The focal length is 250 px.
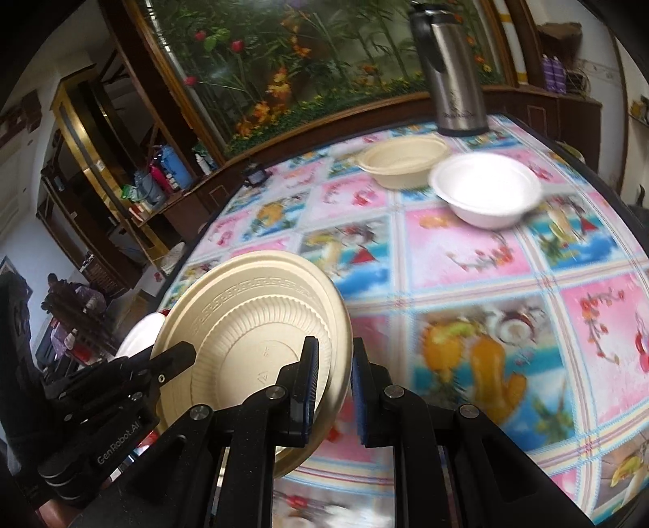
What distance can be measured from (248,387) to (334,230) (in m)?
0.230

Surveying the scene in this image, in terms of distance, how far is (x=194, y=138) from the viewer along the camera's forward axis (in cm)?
135.2

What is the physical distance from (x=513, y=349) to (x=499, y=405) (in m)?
0.045

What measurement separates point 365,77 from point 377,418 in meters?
1.411

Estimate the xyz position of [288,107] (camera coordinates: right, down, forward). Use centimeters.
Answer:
(-23.7, -94.4, 112.2)

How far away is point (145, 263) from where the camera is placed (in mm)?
3279

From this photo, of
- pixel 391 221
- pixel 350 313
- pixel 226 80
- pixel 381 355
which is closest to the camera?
pixel 381 355

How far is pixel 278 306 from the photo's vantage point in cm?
17.4

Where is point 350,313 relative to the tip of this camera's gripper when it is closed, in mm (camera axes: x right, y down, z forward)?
(17, -5, 101)

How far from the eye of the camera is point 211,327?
176 mm

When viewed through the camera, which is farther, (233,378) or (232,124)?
(232,124)

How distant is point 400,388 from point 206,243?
52.3 cm

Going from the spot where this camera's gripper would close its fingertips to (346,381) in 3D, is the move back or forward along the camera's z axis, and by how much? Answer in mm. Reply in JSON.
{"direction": "back", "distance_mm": 33}

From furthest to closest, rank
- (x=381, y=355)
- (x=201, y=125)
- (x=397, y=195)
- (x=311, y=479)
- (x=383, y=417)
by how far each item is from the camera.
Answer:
(x=201, y=125)
(x=397, y=195)
(x=381, y=355)
(x=311, y=479)
(x=383, y=417)

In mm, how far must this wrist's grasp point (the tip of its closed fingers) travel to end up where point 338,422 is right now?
75

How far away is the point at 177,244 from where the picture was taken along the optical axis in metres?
1.993

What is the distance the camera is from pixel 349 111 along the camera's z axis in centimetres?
105.8

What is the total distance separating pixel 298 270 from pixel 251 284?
0.154 feet

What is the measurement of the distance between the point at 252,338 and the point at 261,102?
1414 millimetres

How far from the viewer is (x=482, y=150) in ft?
1.130

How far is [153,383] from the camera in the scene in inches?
4.14

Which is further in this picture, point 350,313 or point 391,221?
point 391,221

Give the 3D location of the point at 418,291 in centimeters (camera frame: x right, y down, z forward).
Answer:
(7.9, 1.1, 21.7)

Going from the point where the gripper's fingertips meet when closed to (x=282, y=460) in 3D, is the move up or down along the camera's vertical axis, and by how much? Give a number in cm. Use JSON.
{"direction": "down", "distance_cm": 3.9}

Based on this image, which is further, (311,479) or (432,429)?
(311,479)

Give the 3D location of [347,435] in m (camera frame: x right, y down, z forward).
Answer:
(0.011, 0.111, 0.153)

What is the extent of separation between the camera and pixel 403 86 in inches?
37.15
